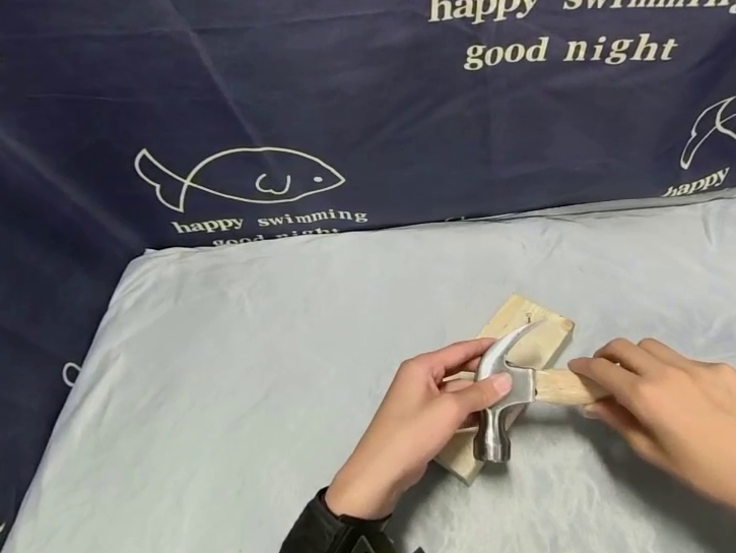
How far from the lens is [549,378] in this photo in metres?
0.382

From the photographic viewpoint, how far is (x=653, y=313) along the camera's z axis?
0.503 meters

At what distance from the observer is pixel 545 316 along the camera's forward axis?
0.478 m

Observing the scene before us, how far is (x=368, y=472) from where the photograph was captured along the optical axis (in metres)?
0.333

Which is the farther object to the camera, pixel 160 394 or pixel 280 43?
pixel 160 394

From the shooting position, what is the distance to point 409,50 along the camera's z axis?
39.8 centimetres

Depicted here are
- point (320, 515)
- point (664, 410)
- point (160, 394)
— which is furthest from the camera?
point (160, 394)

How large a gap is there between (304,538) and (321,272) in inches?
14.73

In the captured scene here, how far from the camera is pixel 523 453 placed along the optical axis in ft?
1.482

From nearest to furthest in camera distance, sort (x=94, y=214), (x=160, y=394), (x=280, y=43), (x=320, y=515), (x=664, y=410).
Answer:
1. (x=664, y=410)
2. (x=320, y=515)
3. (x=280, y=43)
4. (x=160, y=394)
5. (x=94, y=214)

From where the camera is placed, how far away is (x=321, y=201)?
60.8 cm

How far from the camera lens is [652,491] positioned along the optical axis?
40.3 cm

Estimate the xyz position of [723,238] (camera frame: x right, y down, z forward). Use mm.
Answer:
(451, -51, 533)

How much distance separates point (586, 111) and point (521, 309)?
9.40 inches

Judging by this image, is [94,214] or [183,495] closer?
[183,495]

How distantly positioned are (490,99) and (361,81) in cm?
12.4

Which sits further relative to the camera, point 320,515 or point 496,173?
point 496,173

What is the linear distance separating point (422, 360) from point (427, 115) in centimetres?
26.6

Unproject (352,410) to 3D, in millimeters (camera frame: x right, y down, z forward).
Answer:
(-13, 155, 523)

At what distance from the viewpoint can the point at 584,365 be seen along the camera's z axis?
1.173 feet

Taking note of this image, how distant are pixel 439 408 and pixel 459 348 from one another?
6.8 cm

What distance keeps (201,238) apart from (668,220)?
63.8 cm

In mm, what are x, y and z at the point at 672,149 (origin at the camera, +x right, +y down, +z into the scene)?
(334, -154, 463)
